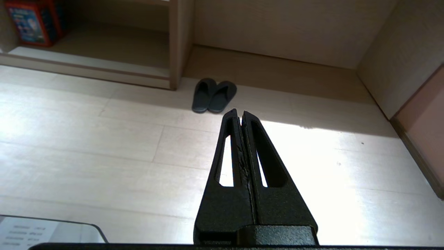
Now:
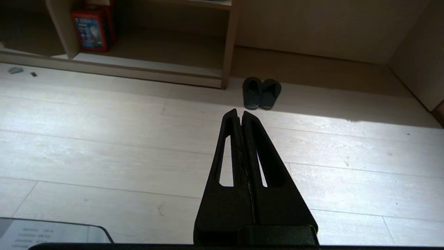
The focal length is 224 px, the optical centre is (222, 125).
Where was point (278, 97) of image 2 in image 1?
[231, 100]
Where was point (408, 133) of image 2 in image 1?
[362, 142]
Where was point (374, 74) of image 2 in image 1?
[340, 79]
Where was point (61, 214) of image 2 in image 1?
out of view
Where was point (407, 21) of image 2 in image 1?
[371, 25]
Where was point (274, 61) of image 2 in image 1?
[236, 63]
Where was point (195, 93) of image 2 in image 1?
[141, 94]
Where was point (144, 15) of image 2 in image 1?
[100, 10]
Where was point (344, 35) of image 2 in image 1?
[310, 38]
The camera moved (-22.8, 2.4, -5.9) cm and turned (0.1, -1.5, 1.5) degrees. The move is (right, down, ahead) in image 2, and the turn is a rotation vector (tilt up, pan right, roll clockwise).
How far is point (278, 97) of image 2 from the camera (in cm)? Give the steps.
Match in image 1: (231, 100)
Lens distortion: small
Corrected for the turn = (231, 100) rotated by (-0.1, 1.5, -1.5) degrees = (236, 100)
Disparity in x = 236 - 278 = -42 px
Pixels from centre = 236 - 222 = 14 px
Depth = (focal length * move right - pixels from centre * move ahead) / disparity = (224 * (-22.8) - 14 * (-5.9)) / (-42) = (-5107.2 - (-82.6)) / (-42) = -5024.6 / (-42) = 119.6 cm
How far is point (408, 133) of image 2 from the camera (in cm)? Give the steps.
Match in image 1: (362, 142)
Lens distortion: small
Corrected for the turn = (362, 142) rotated by (-0.1, 1.5, -1.5) degrees = (371, 139)
Disparity in x = 371 - 408 = -37 px
Pixels from centre = 371 - 222 = 149 px
Depth = (focal length * move right - pixels from centre * move ahead) / disparity = (224 * (-22.8) - 149 * (-5.9)) / (-37) = (-5107.2 - (-879.1)) / (-37) = -4228.1 / (-37) = 114.3 cm
